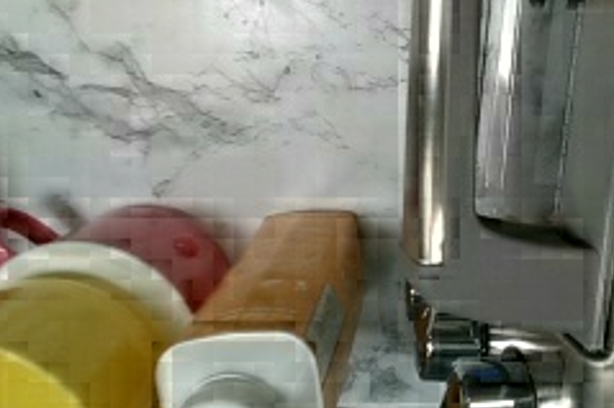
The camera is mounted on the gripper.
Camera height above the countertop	0.422 metres
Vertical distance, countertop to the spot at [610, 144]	0.205 metres
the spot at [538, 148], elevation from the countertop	0.047 metres
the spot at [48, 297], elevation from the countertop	0.113 metres
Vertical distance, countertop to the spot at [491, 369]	0.166 metres
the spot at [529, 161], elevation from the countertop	0.046 metres
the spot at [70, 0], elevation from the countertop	0.000 metres
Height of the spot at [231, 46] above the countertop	0.000 metres
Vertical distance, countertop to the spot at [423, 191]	0.222 metres
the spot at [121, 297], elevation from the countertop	0.093 metres
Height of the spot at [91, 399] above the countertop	0.154 metres
